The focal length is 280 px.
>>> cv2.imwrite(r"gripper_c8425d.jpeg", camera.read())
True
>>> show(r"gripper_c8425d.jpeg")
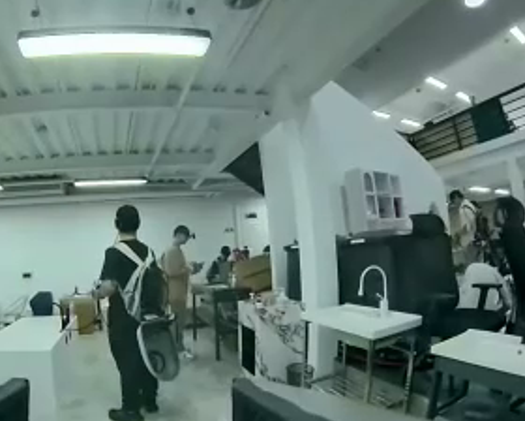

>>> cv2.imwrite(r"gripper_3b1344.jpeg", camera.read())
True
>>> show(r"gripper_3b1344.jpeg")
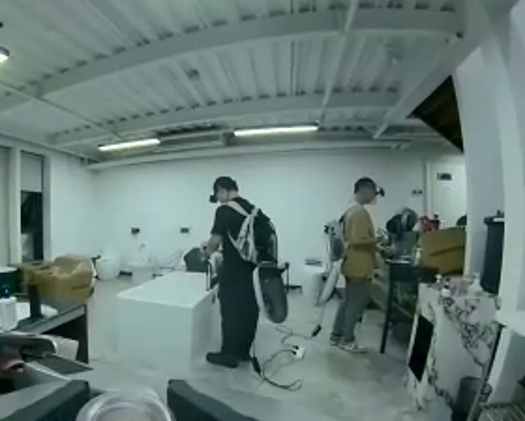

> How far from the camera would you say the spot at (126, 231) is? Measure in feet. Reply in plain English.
It's roughly 17.1 ft from the lens.
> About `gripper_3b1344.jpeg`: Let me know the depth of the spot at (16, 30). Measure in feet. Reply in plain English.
Depth: 5.2 ft.
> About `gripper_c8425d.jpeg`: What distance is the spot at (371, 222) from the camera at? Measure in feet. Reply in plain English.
That's 13.4 ft.
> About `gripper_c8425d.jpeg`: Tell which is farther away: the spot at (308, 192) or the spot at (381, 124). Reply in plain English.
The spot at (381, 124) is the more distant one.
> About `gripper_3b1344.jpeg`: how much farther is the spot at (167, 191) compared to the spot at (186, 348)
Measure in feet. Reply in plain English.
That's about 10.4 ft.
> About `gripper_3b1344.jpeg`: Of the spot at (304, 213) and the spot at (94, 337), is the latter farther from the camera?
No
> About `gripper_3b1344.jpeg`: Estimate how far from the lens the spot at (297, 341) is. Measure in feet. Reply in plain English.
That's 10.1 ft.
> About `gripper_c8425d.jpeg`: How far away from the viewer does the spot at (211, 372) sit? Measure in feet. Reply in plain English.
9.4 ft.
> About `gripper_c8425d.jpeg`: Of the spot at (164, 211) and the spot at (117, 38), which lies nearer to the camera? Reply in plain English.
The spot at (117, 38) sits closer.
